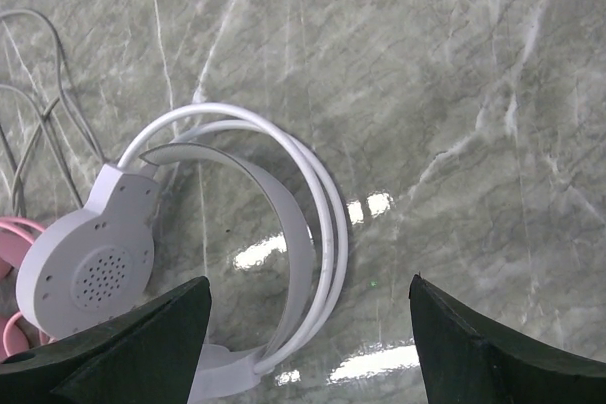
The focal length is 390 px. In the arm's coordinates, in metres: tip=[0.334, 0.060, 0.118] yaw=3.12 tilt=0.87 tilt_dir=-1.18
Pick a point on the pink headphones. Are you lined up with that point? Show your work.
Pink headphones: at (12, 242)
Where the gripper would land if it went straight down: (390, 251)
Gap right in the picture: about -0.330 m
Gap up in the picture: about -0.004 m
Picture right, in the arm's axes = (cos(yaw), sin(yaw)) = (cos(3.12), sin(3.12)) = (-1.000, 0.022)
Picture up, in the arm's axes = (-sin(yaw), cos(yaw)) = (-0.022, -1.000)
Move = gap right * picture right + gap up * picture up = -0.330 * (-1.000, 0.022) + (-0.004) * (-0.022, -1.000) = (0.330, -0.003) m
Goal = tip + move = (0.334, 0.060) + (0.330, -0.003) = (0.664, 0.057) m
Length of the move = sqrt(0.330^2 + (-0.003)^2) = 0.330 m
Lined up (within 0.02 m)? 0.330 >= 0.02, so no
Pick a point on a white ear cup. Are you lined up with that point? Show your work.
White ear cup: at (84, 274)
Where the gripper would land if it went straight down: (390, 251)
Gap right in the picture: about -0.192 m
Gap up in the picture: about -0.017 m
Picture right, in the arm's axes = (cos(yaw), sin(yaw)) = (cos(3.12), sin(3.12)) = (-1.000, 0.022)
Picture up, in the arm's axes = (-sin(yaw), cos(yaw)) = (-0.022, -1.000)
Move = gap right * picture right + gap up * picture up = -0.192 * (-1.000, 0.022) + (-0.017) * (-0.022, -1.000) = (0.192, 0.013) m
Goal = tip + move = (0.334, 0.060) + (0.192, 0.013) = (0.526, 0.073) m
Length of the move = sqrt(0.192^2 + 0.013^2) = 0.192 m
Lined up (within 0.02 m)? 0.192 >= 0.02, so no
